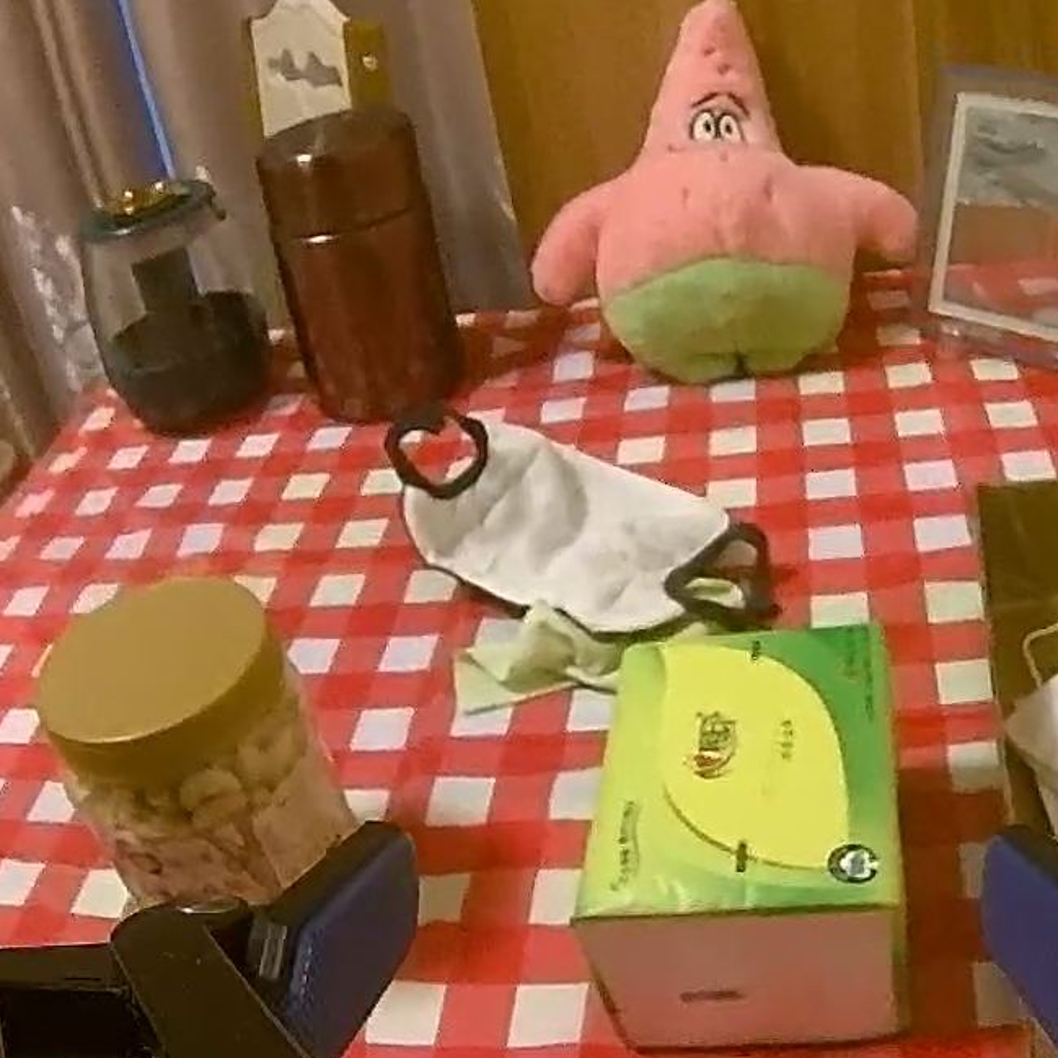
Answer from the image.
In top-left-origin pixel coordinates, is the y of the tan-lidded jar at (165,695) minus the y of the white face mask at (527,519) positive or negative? Positive
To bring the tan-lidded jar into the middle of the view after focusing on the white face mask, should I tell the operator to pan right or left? Left
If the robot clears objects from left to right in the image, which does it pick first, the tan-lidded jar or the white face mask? The tan-lidded jar
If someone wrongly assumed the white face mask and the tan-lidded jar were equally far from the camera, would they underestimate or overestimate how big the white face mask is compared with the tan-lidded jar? Underestimate
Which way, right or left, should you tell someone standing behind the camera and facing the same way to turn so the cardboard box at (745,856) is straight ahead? Right
